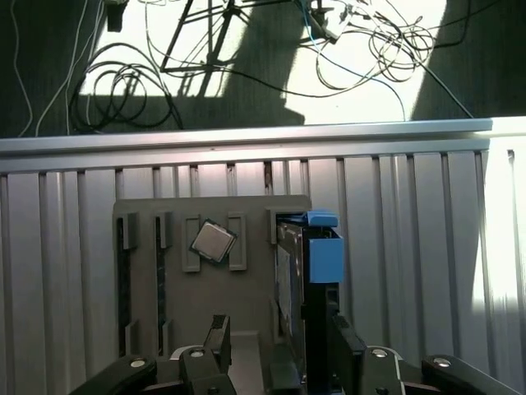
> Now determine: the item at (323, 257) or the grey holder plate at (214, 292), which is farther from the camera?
the grey holder plate
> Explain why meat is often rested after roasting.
Resting lets the juices redistribute so the meat stays moist when it is carved.
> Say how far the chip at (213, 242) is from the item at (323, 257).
16.1 centimeters
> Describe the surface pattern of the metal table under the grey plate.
It has long parallel grooves running along its silvery surface.
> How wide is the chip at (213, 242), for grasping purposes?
3.7 centimeters
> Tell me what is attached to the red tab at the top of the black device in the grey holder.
The tab is blue, not red.
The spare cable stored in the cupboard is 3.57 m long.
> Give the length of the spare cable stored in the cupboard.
3.57 m
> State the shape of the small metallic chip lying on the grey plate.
Roughly square
